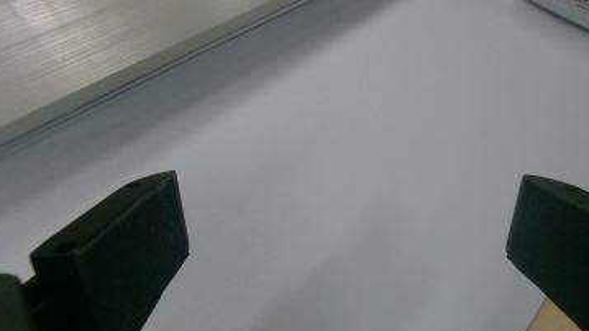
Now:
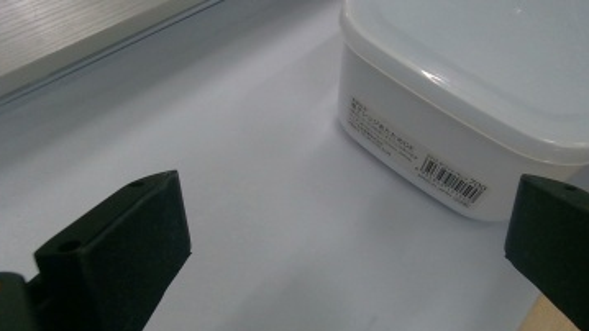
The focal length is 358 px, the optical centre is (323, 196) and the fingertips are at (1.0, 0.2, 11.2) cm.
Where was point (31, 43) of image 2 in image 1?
[59, 81]
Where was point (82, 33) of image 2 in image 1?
[105, 71]
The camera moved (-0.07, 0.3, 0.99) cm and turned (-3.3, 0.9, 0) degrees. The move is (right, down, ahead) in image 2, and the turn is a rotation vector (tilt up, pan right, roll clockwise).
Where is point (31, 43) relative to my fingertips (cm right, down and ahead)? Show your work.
In image 1: (59, 81)
Lens distortion: small
Corrected for the turn = (59, 81) rotated by (3.3, -0.9, 0) degrees = (45, 56)
Disparity in x = 45 - 31 = 14 px
Pixels from centre = 45 - 323 = -278 px
Depth = (focal length * move right - pixels from centre * move ahead) / disparity = (358 * (-0.07) - (-278) * 0.99) / 14 = (-25.06 - (-275.22)) / 14 = 250.16 / 14 = 17.9 cm
Right of the camera ≈ -14.8 cm
Down from the camera ≈ -7.8 cm
Offset = (right, down, depth) - fingertips = (-14.8, -7.8, 17.9) - (1.0, 0.2, 11.2) = (-15.8, -8.0, 6.7) cm
Would closing now pinch that exact spot? no
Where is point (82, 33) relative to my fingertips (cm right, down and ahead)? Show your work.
In image 1: (105, 71)
Lens distortion: small
Corrected for the turn = (105, 71) rotated by (3.3, -0.9, 0) degrees = (92, 46)
Disparity in y = 46 - 33 = 13 px
Pixels from centre = 46 - 196 = -150 px
Depth = (focal length * move down - pixels from centre * move ahead) / disparity = (358 * 0.3 - (-150) * 0.99) / 13 = (107.4 - (-148.5)) / 13 = 255.9 / 13 = 19.7 cm
Right of the camera ≈ -13.5 cm
Down from the camera ≈ -9.1 cm
Offset = (right, down, depth) - fingertips = (-13.5, -9.1, 19.7) - (1.0, 0.2, 11.2) = (-14.5, -9.3, 8.5) cm
Would closing now pinch that exact spot? no
